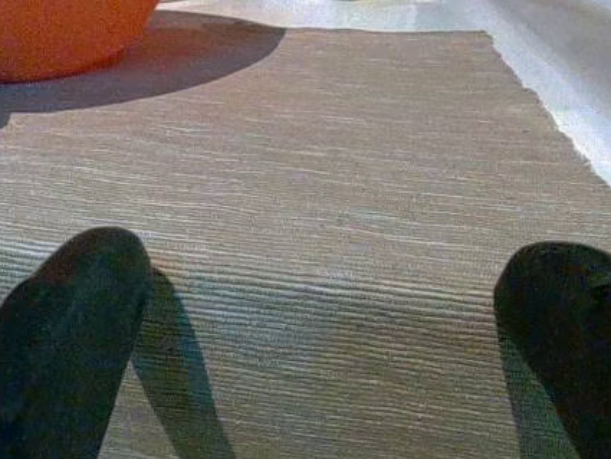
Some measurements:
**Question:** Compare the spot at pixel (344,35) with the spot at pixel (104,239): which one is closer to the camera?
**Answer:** the spot at pixel (104,239)

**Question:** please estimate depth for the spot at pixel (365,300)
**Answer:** around 0.107 m

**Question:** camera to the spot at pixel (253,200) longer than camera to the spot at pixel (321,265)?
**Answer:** yes

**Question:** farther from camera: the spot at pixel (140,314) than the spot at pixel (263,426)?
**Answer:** no

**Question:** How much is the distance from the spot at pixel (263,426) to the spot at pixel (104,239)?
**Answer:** around 0.058 m

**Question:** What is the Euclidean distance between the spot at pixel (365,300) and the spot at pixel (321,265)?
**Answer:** around 0.011 m

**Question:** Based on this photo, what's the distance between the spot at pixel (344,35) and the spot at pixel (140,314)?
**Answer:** around 0.234 m

